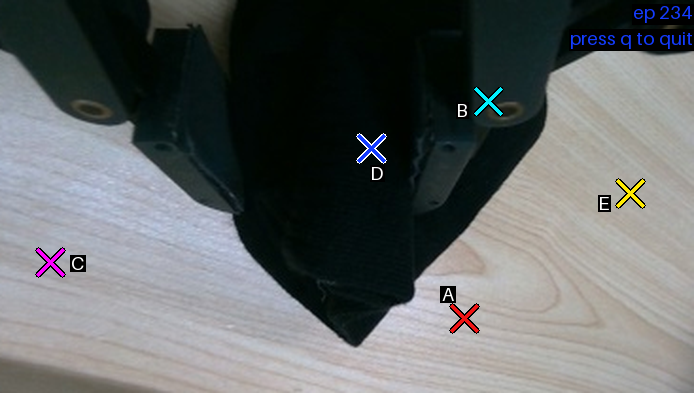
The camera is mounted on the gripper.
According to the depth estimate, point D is 9 cm from the camera.
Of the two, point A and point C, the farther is point A.
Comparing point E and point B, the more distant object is point E.
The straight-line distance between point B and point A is 11 cm.
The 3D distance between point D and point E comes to 14 cm.
